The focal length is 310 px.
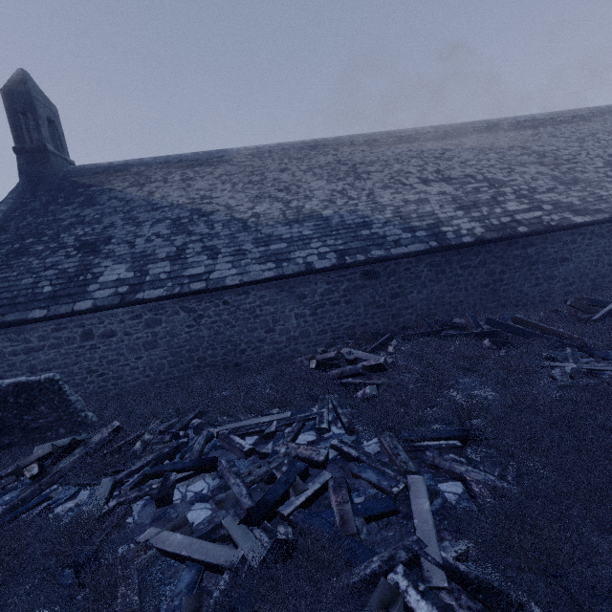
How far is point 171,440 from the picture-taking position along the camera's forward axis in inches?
231

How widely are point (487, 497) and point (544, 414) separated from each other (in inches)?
76.3

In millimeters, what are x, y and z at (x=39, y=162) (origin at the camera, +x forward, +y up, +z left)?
(12766, 6004, 11110)

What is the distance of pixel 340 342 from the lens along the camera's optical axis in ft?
31.7

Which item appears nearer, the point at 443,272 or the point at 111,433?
the point at 111,433

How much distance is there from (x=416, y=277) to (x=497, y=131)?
40.3 feet

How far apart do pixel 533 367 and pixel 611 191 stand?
10.8m

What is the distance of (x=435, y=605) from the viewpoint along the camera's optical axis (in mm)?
2371

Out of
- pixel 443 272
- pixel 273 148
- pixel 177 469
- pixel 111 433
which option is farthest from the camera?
pixel 273 148

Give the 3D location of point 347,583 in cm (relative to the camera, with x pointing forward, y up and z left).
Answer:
(242, -219, -33)

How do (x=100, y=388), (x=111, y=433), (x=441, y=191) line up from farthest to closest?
(x=441, y=191)
(x=100, y=388)
(x=111, y=433)

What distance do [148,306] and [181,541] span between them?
670 centimetres

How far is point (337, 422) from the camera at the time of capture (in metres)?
5.75

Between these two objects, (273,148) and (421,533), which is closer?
(421,533)

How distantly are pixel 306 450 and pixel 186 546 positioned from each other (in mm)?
1919

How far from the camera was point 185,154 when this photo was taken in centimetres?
1434

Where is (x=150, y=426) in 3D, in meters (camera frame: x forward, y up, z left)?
(6.44, -2.53, 3.27)

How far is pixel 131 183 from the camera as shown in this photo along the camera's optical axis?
41.3 ft

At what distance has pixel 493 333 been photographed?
770cm

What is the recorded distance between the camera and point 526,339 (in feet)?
24.9

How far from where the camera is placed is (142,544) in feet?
11.2

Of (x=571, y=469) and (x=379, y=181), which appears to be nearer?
(x=571, y=469)

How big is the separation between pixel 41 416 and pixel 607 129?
83.3 feet
